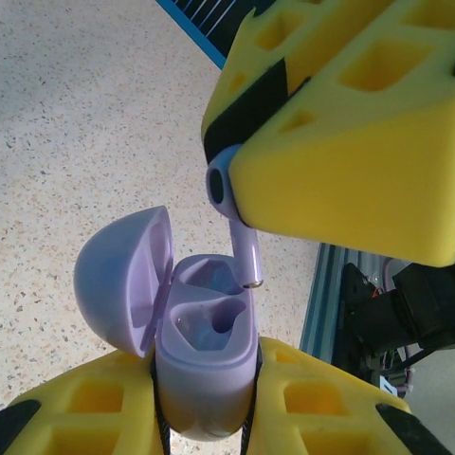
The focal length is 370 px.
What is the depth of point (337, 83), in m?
0.058
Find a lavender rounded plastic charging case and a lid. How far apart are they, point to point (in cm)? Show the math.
Lavender rounded plastic charging case: pixel (191, 308), depth ≈ 7.8 cm
Lid: pixel (123, 265), depth ≈ 6.8 cm
Offset across the image ≈ 1.6 cm
Depth offset = 7.8 - 6.8 = 1.0 cm
Total distance = √(offset across the image² + depth offset²) = √(1.6² + 1.0²) = 1.9 cm
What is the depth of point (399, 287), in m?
0.394
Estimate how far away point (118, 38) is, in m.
0.445
